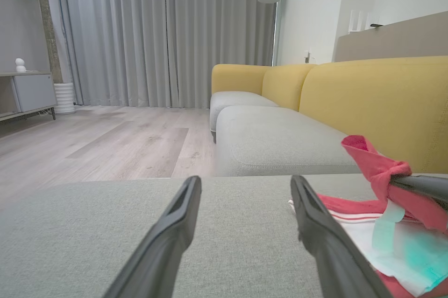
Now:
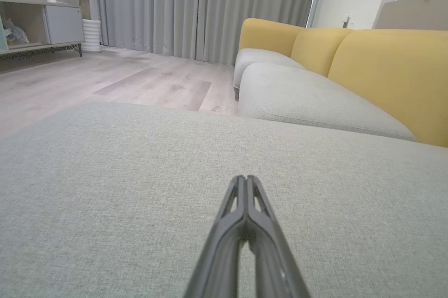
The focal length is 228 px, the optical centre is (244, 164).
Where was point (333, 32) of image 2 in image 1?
[297, 69]
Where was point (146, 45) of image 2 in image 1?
[121, 100]
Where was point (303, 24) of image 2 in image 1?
[269, 63]
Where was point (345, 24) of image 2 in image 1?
[307, 60]
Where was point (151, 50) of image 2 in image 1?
[126, 103]
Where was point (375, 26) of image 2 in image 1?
[334, 59]
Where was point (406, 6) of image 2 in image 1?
[359, 37]
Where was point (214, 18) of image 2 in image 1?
[185, 67]
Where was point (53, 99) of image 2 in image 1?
[23, 170]
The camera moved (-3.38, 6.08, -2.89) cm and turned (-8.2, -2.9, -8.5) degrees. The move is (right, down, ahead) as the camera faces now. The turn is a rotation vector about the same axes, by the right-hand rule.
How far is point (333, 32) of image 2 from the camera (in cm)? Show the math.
Match in image 1: (297, 69)
Lens distortion: small
With the camera's turn undone = (297, 69) rotated by (8.2, 2.9, 8.5) degrees = (331, 37)
Shift in y = 37 - 32 = 5 px, too small to triangulate
Depth by eye ≈ 164.6 cm
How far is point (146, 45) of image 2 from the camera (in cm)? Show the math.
Match in image 1: (121, 100)
Lens distortion: small
With the camera's turn undone = (121, 100) rotated by (8.2, 2.9, 8.5) degrees = (142, 48)
Shift in x = 142 - 146 = -4 px, too small to triangulate
Depth by eye ≈ 335.6 cm
